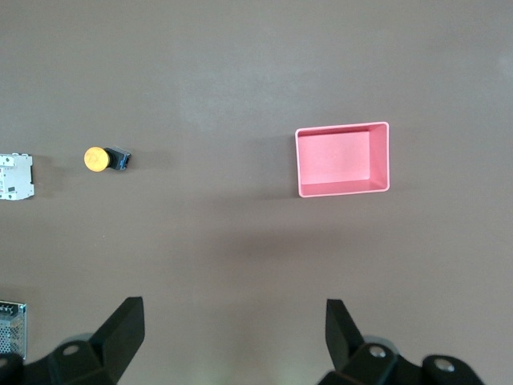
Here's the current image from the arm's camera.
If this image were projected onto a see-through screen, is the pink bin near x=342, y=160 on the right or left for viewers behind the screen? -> left
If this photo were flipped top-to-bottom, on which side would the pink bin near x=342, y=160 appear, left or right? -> right
